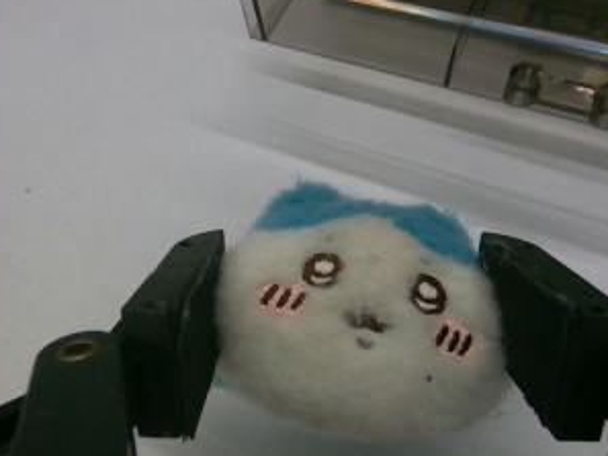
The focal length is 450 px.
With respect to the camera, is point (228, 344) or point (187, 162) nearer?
point (228, 344)

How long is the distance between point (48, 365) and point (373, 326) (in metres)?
0.05

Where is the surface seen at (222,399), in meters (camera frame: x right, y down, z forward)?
(-0.025, 0.053, 0.136)

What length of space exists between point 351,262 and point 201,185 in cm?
12.1

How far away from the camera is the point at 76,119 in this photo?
20.6 centimetres

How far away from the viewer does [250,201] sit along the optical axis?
17.6 cm

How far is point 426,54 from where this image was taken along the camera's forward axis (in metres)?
0.15

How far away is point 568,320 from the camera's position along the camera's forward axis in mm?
64

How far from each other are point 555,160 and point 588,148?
1.6 cm

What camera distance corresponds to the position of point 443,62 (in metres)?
0.15

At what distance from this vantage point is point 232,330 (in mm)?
77

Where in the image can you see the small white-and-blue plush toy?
(361, 313)

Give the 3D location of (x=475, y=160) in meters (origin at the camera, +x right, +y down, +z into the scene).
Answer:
(0.069, -0.027, 0.178)

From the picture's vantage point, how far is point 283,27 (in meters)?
0.17

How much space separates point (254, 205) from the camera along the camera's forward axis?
17.5 centimetres

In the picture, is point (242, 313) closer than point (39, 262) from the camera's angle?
Yes

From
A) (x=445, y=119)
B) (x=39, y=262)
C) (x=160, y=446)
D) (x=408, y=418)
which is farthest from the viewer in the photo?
(x=445, y=119)

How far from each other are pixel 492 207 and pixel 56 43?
0.23 m
